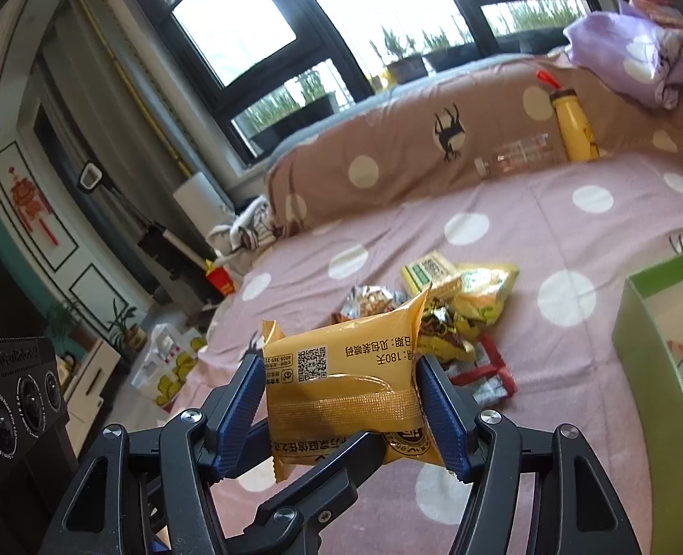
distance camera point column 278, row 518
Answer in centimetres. 6.0
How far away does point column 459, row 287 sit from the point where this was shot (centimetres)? 26.8
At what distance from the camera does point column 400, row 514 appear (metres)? 0.161
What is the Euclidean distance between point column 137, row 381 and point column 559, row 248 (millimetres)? 1137
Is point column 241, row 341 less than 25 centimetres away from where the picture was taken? no
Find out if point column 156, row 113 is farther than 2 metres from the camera no
